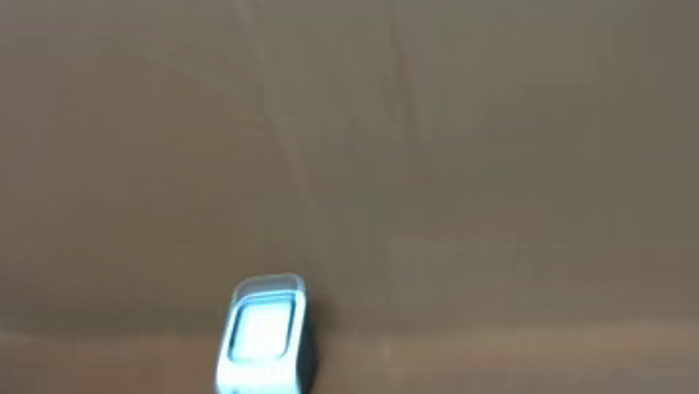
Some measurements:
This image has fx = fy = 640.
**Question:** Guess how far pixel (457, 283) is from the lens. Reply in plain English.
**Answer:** Along the camera's viewing axis, pixel (457, 283) is 28.4 inches out.

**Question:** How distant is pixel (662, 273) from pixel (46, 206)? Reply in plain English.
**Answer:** The real-world distance between pixel (46, 206) and pixel (662, 273) is approximately 29.8 inches.

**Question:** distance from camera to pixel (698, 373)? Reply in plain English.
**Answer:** Measured from the camera, pixel (698, 373) is 22.8 inches away.

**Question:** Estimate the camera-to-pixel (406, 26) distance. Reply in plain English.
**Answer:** Pixel (406, 26) lies at roughly 23.4 inches from the camera.

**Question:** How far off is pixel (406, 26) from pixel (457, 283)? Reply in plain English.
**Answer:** distance from pixel (457, 283) to pixel (406, 26) is roughly 11.6 inches

